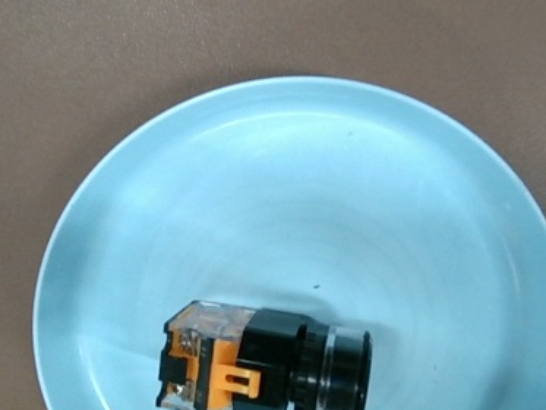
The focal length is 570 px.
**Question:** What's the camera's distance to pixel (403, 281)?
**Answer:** Approx. 8.1 in.

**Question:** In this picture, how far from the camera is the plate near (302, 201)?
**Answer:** Approx. 7.9 in.

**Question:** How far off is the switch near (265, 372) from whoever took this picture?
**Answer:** Approx. 6.9 in.

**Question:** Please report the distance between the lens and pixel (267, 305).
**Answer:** Approx. 8.3 in.

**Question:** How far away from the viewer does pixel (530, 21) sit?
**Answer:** Approx. 7.6 in.

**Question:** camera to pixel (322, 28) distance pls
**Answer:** Approx. 7.7 in.

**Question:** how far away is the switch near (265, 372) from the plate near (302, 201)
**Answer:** Approx. 2.4 in.

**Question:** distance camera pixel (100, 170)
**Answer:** Approx. 7.4 in.

